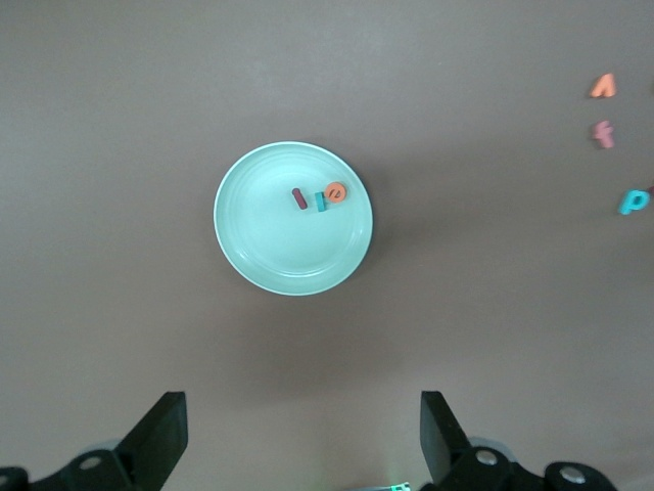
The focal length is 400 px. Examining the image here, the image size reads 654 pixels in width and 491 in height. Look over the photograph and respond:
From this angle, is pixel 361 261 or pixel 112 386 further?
pixel 112 386

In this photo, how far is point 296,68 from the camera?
45.6cm

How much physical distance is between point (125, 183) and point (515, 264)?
1.712 feet

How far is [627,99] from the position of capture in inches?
18.02

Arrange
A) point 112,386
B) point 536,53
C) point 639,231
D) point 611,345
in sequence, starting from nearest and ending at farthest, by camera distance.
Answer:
point 536,53 < point 639,231 < point 611,345 < point 112,386

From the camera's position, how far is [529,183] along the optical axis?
0.492 m

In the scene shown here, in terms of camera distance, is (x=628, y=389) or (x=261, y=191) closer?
(x=261, y=191)

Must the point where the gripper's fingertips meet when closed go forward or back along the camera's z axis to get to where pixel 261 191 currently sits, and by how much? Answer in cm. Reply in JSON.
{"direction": "forward", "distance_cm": 33.4}

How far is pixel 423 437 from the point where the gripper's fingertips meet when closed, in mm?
50

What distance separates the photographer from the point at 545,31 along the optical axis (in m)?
0.437

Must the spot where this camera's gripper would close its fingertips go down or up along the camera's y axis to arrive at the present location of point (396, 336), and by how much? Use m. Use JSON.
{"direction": "down", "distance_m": 0.061}

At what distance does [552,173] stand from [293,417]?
19.91 inches

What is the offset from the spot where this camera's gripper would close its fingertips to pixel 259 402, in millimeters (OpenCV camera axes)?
(-100, 174, 447)

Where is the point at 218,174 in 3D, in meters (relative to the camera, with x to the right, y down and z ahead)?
(-0.141, -0.095, 0.499)

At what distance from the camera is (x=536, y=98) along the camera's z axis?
460mm

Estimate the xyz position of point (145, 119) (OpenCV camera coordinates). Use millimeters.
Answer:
(-225, -159, 479)

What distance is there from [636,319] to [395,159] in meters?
0.410

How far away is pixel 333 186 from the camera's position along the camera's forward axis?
48.7 centimetres

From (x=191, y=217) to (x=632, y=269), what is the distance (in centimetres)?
59.0

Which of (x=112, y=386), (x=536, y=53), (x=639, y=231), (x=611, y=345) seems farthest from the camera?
(x=112, y=386)

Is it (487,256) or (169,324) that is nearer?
(487,256)

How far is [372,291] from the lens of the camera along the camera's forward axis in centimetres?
54.5

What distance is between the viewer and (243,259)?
52.0 cm

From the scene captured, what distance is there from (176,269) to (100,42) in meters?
0.286

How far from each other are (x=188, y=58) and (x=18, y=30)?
0.194m

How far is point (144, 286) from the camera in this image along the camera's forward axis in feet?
1.813

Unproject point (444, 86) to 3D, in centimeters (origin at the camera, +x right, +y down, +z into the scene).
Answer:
(13.2, -19.0, 45.8)
